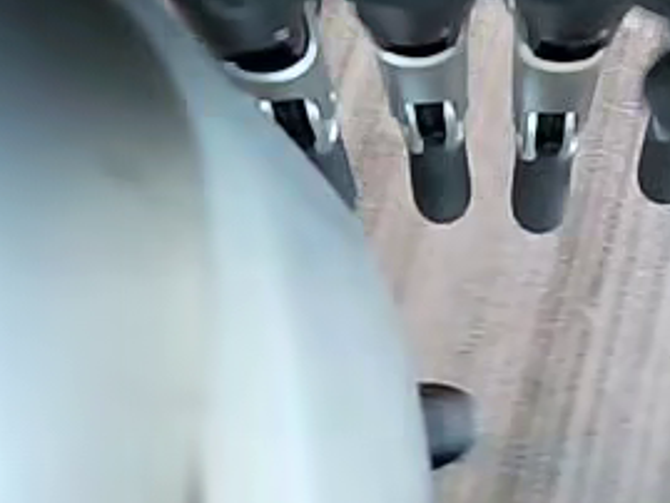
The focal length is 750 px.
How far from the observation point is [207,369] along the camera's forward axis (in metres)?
0.083

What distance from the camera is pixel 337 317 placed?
103mm

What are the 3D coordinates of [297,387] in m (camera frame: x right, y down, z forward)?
(-0.004, 0.016, 0.091)

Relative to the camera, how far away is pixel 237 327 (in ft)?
0.280

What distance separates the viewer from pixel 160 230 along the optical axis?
3.19 inches

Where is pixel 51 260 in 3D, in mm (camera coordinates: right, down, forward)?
(-25, 1, 74)

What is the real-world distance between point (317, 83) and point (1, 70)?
0.075 meters

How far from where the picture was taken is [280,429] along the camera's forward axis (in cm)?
8.9

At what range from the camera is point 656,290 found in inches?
22.86

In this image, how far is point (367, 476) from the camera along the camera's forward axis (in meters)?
0.103

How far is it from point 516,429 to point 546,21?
48.0 centimetres

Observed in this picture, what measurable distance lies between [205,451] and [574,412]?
52.8cm

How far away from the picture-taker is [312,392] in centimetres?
9.4

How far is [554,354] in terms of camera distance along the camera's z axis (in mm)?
569

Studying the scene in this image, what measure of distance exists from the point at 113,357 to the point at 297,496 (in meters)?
0.029

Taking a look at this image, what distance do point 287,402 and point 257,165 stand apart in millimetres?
30

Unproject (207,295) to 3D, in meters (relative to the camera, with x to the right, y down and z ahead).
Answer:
(-0.013, 0.005, 0.083)
